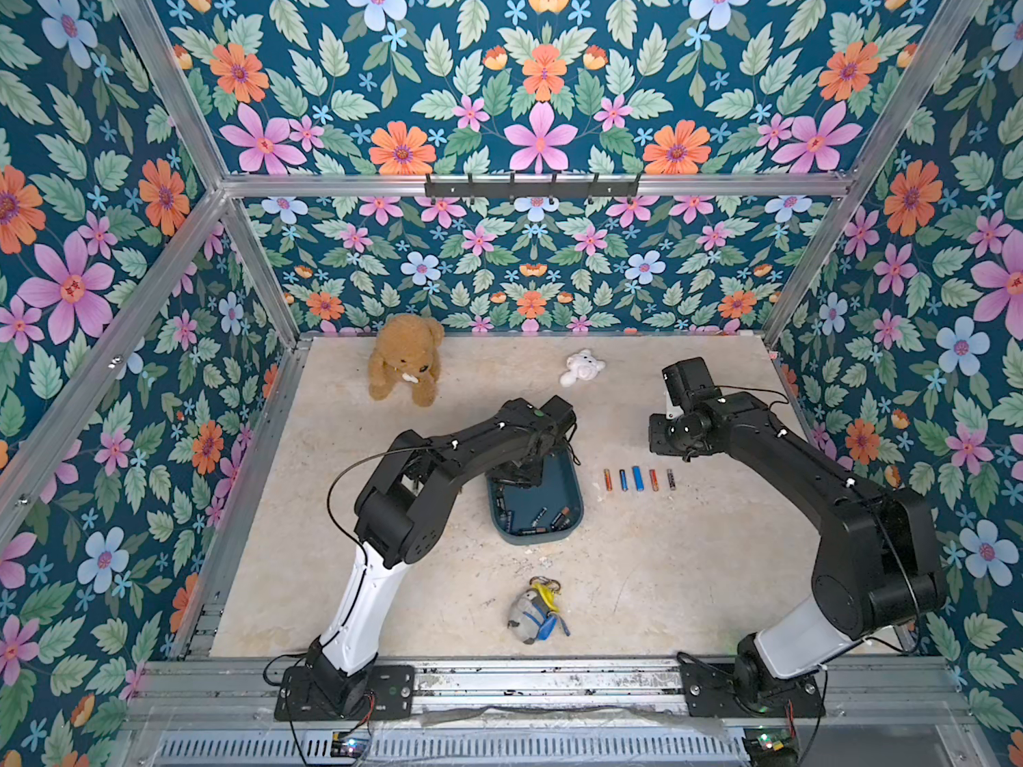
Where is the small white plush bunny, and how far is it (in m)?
(581, 365), 1.127 m
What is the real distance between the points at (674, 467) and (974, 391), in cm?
46.9
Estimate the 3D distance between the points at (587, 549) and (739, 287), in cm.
70.9
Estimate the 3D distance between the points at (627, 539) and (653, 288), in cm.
57.7
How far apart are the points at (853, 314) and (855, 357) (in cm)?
8.3
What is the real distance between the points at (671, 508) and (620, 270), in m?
0.527
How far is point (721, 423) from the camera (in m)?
0.632
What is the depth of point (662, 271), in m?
1.132
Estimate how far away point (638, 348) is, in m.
1.221
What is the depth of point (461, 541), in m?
0.908
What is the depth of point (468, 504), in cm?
95.4
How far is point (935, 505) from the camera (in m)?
0.808
